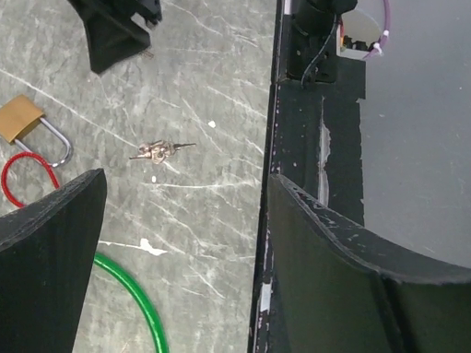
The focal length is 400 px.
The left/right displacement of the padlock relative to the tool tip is 9.2 in left.
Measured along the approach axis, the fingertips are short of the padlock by 10.0 in.
